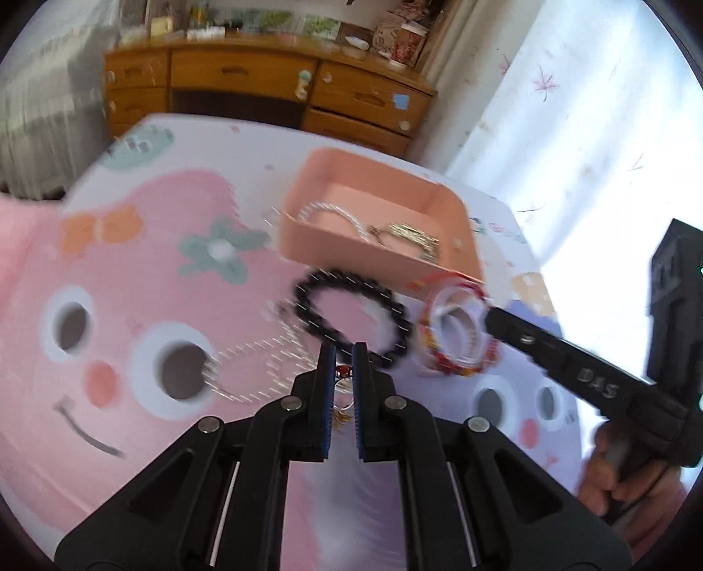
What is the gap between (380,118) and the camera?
0.719m

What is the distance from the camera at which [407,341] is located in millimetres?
202

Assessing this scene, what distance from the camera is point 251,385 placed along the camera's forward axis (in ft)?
0.527

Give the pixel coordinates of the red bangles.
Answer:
(457, 325)

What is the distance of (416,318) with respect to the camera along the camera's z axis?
23.1 centimetres

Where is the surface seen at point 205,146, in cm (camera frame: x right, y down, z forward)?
(-18.0, -16.8, 28.8)

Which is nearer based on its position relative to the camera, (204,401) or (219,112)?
(204,401)

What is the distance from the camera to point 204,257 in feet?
0.666

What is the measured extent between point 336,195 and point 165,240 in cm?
18.4

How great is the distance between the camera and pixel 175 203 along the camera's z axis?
0.737ft

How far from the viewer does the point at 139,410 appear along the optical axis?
4.84 inches

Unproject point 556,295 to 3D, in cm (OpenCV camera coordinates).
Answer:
(32.7, 3.1, 32.4)

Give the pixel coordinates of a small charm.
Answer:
[343,374]

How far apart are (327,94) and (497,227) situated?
614mm

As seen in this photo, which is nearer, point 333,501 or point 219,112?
point 333,501

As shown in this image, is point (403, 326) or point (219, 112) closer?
point (403, 326)

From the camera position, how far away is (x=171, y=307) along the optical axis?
0.562 feet

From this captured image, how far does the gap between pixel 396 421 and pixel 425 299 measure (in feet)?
0.614

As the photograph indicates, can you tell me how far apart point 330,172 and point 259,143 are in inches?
4.59
